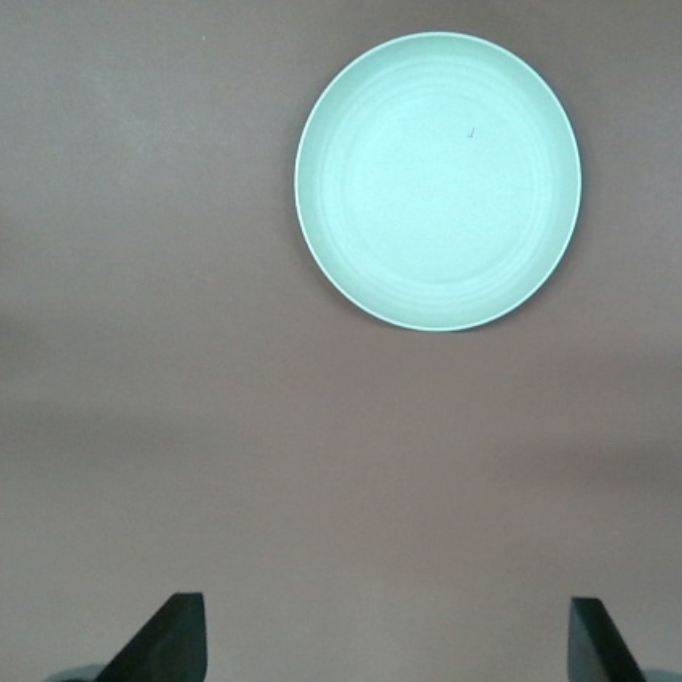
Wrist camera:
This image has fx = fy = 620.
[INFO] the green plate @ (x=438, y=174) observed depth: 50 cm
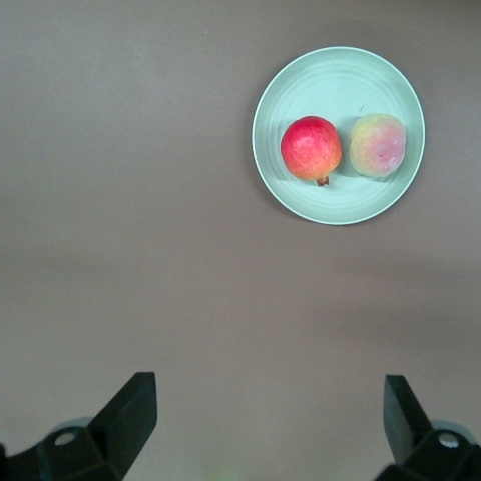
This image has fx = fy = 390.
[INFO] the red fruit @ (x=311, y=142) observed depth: 45 cm
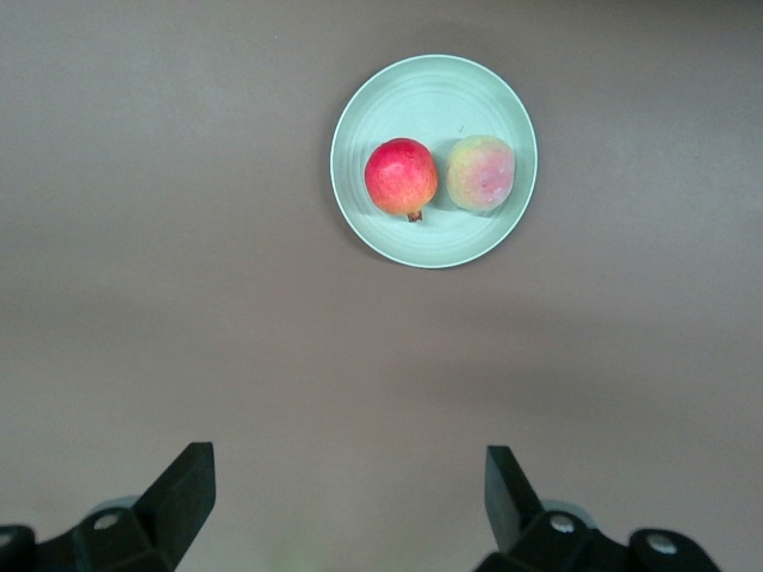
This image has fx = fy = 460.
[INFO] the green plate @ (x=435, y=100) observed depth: 51 cm
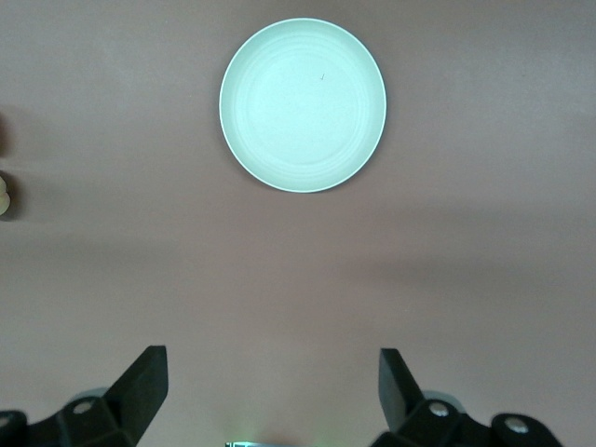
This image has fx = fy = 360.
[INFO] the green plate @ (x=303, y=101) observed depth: 50 cm
